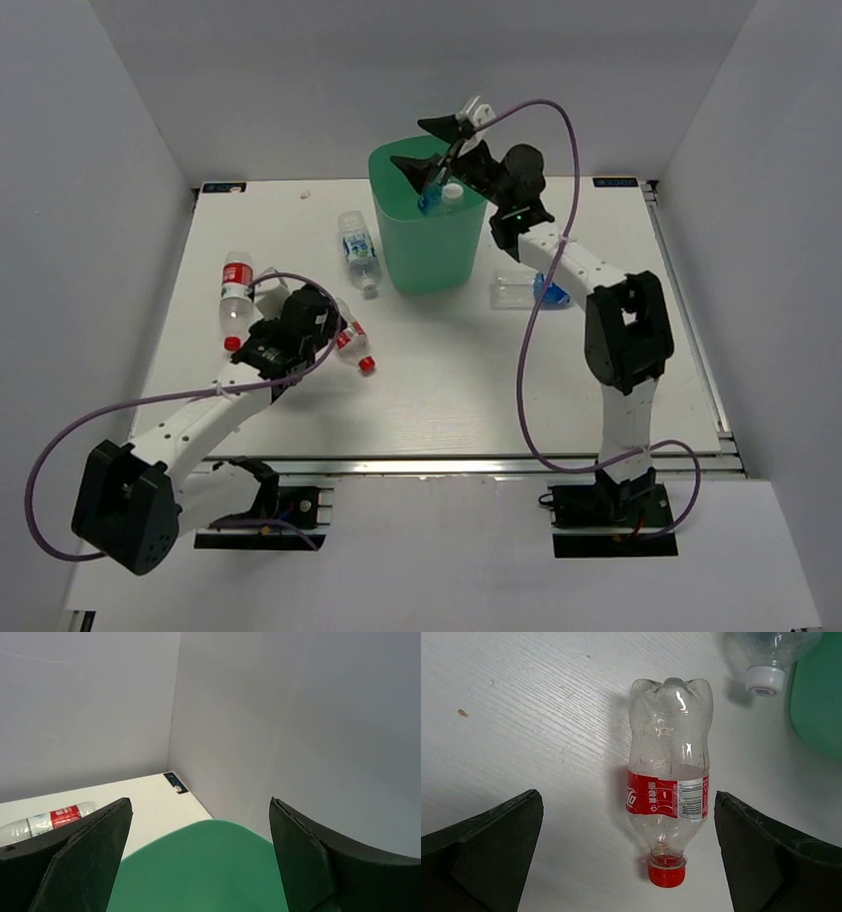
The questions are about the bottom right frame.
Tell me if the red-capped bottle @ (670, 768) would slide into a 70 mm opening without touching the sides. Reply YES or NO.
YES
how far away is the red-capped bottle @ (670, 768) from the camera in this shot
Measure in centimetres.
21.2
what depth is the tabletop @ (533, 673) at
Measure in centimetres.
23.2
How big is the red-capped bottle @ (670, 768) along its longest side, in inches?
6.2
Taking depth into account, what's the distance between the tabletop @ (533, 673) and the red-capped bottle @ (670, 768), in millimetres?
124
